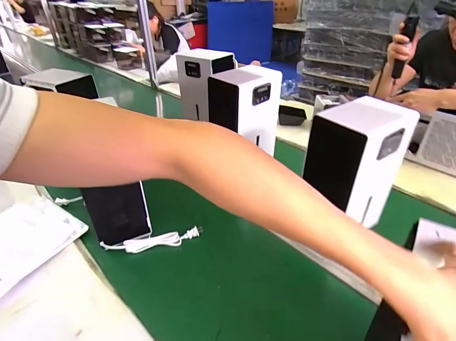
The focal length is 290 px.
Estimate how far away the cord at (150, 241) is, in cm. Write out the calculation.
Edge pixels: (104, 249), (200, 233)
True span ≈ 26.6 cm
Span in the image = √((200 − 104)² + (249 − 233)²) = 97 px
Distance from the camera = focal length × true span ÷ span in the image = 290 × 26.6 ÷ 97 = 79.5 cm
